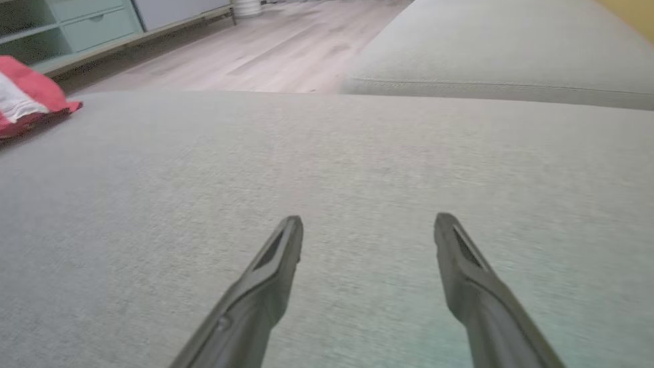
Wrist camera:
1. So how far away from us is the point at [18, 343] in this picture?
roughly 0.172 metres
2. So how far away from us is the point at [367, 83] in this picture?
roughly 0.547 metres
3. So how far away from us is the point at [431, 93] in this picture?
roughly 0.506 metres
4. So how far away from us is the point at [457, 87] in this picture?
roughly 0.489 metres
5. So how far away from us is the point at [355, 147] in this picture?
roughly 0.260 metres
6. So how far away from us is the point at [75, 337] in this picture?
roughly 0.167 metres
